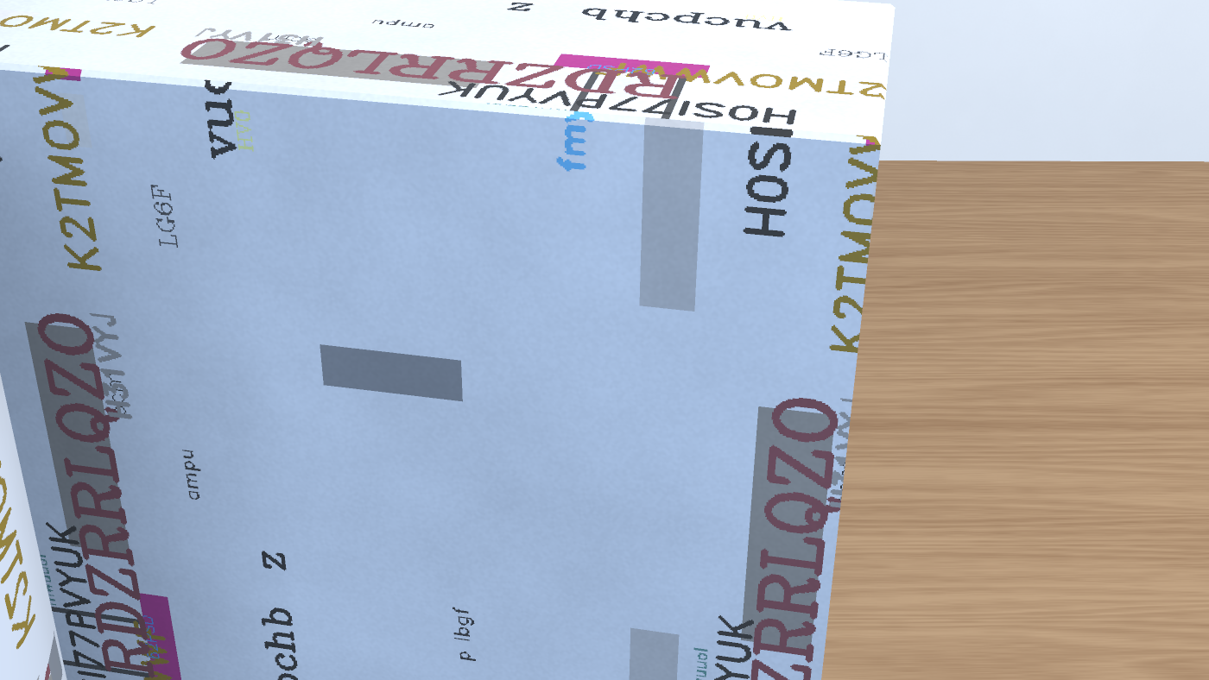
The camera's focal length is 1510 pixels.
| the point at 532,142 ↔ the point at 498,17 distance (millimeters) | 41 |
| the point at 56,586 depth estimate (millimeters) | 269 |
| the point at 839,559 camera depth (millimeters) | 371 |
| the point at 0,334 z-depth (millimeters) | 243 |
| true distance the point at 0,334 to the point at 813,192 (millimeters) | 133 |
| the point at 43,595 camera range (millimeters) | 224 |
| the point at 813,192 camera distance (millimeters) | 204 |
| depth at the point at 498,17 (millimeters) | 241 |
